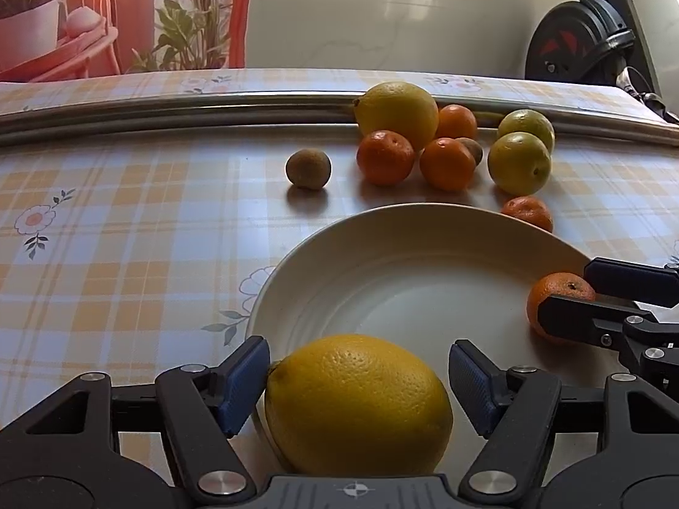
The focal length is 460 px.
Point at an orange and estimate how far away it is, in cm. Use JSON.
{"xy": [384, 155], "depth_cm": 29.5}
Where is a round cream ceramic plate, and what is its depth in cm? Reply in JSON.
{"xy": [421, 277], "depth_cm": 24.1}
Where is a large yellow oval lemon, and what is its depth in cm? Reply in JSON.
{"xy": [353, 407], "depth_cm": 11.8}
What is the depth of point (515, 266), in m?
0.248
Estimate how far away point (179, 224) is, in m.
0.261
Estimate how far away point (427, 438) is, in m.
0.119
